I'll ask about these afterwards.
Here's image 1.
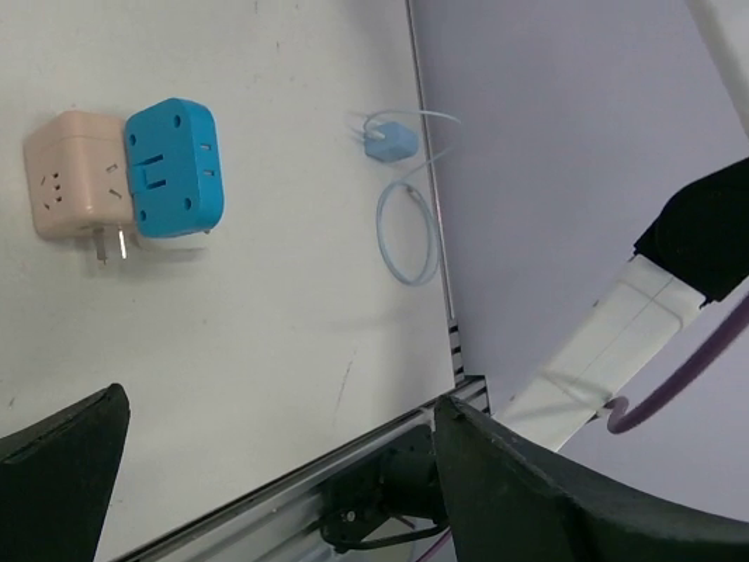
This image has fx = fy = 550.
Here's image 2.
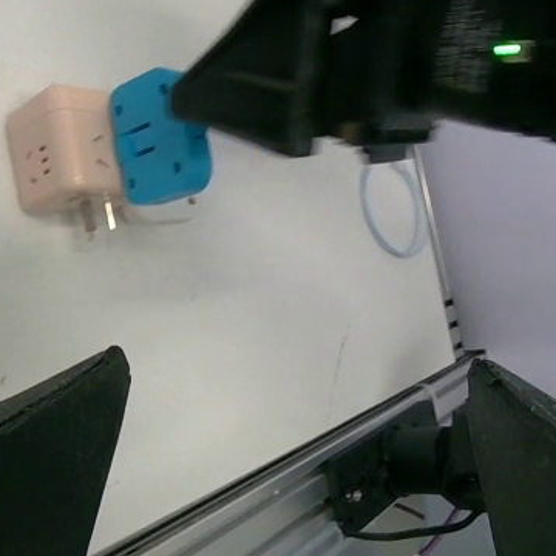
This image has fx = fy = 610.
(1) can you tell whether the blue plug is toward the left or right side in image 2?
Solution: Left.
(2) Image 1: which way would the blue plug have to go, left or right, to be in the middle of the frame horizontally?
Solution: Right.
